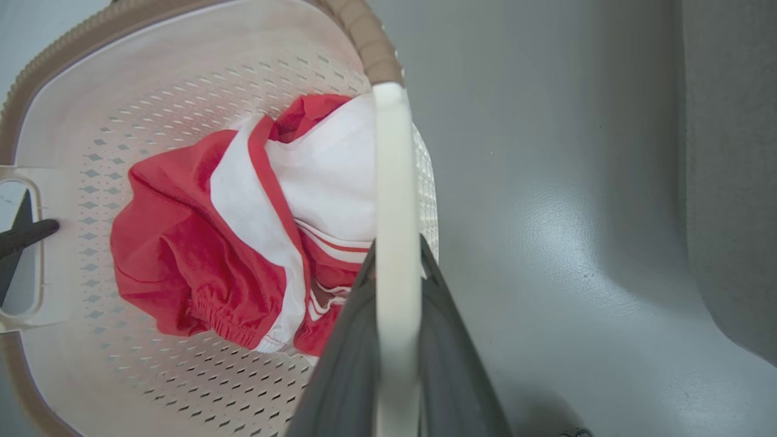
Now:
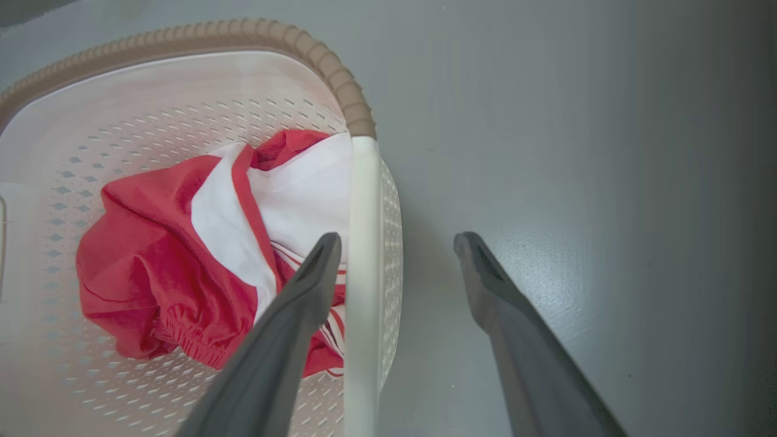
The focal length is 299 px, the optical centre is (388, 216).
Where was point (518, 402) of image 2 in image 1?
on the gripper
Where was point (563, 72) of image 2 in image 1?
out of view
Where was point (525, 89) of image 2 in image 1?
out of view
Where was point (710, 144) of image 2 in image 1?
out of view
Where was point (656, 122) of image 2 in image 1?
out of view
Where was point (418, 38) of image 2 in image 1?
out of view
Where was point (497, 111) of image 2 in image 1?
out of view
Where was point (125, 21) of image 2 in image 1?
out of view
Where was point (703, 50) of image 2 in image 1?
out of view
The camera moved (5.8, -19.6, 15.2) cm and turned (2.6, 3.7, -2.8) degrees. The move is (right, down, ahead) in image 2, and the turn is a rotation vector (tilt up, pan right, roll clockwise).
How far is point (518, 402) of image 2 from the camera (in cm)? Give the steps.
Match in image 1: it moves with the camera, so can't triangulate
Depth ≈ 6.2 cm
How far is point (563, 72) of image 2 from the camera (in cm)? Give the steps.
Match in image 1: out of view, so can't triangulate
Depth ≈ 22.1 cm
